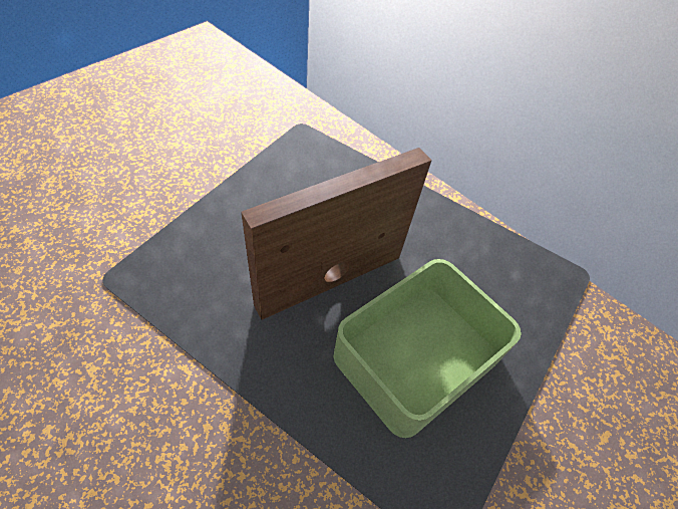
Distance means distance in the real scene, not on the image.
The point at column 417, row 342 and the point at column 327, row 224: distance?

Approx. 166 millimeters

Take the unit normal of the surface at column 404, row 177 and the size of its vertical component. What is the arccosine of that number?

Approx. 89°

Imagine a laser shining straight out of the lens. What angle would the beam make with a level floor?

Approx. 53°

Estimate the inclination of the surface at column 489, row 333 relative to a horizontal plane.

Approx. 90°

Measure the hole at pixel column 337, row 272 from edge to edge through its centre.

Approx. 31 millimeters

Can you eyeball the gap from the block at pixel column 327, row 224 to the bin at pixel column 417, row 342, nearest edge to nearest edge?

Approx. 47 millimeters

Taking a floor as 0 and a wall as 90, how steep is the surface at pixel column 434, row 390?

Approx. 0°

